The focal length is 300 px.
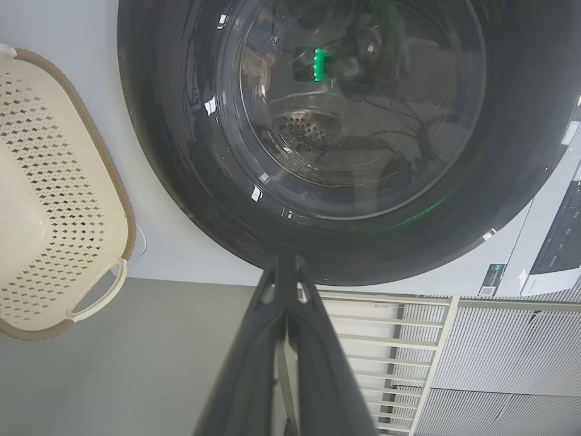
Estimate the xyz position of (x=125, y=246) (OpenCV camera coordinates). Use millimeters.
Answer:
(-244, 42, 439)

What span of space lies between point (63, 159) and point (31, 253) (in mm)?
153

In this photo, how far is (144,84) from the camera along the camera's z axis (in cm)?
30.4

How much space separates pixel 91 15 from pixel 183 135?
0.162 metres

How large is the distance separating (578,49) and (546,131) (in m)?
0.070

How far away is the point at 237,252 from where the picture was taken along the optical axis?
15.89 inches

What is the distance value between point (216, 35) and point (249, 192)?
178 mm

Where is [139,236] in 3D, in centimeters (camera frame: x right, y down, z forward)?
(-24.3, 3.0, 47.9)

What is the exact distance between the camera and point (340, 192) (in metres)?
0.386

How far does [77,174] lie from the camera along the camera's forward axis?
0.403 metres

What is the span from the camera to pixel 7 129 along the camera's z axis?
0.363 m

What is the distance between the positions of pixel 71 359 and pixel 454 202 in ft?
2.005

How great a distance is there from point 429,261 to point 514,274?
14.9 centimetres

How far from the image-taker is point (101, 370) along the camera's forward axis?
21.19 inches

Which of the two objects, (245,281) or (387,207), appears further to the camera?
(245,281)

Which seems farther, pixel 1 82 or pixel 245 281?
pixel 245 281

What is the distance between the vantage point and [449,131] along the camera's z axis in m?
0.312

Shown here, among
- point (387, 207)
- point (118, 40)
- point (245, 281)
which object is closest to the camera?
point (118, 40)

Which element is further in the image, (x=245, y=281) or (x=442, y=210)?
(x=245, y=281)

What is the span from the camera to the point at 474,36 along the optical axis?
10.34 inches

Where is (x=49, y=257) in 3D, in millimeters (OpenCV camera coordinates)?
(-350, 58, 425)

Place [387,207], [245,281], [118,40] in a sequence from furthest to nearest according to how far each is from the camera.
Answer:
[245,281], [387,207], [118,40]

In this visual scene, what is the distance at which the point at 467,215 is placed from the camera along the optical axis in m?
0.331
